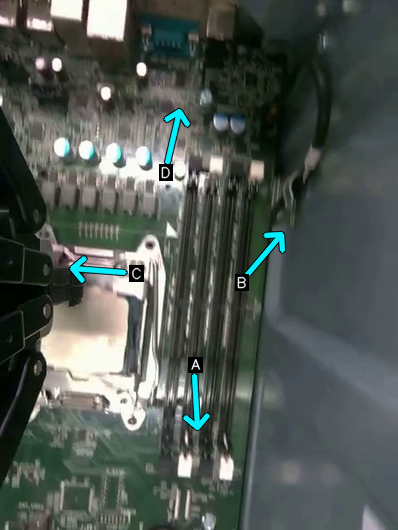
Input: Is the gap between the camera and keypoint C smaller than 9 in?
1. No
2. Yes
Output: 2. Yes
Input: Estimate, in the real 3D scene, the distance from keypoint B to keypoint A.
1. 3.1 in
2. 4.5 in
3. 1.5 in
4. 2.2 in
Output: 2. 4.5 in
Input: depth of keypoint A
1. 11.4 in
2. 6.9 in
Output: 2. 6.9 in
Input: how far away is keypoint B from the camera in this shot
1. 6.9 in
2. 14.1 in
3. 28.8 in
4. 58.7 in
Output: 1. 6.9 in
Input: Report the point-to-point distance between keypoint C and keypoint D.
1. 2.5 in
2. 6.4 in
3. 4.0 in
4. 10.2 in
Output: 3. 4.0 in
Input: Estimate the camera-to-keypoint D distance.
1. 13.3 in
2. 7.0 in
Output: 2. 7.0 in
